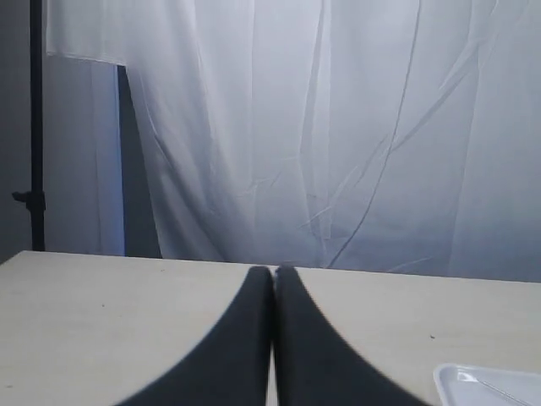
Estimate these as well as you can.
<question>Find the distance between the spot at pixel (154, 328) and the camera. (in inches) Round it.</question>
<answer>21 inches</answer>
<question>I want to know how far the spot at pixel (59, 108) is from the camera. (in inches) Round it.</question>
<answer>34 inches</answer>
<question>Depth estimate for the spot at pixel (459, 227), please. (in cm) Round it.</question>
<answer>85 centimetres</answer>
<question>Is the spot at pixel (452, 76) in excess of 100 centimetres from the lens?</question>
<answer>No</answer>
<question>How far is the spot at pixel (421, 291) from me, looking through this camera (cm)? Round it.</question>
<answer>66 centimetres</answer>
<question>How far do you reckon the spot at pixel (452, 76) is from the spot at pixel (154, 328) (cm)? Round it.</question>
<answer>66 centimetres</answer>
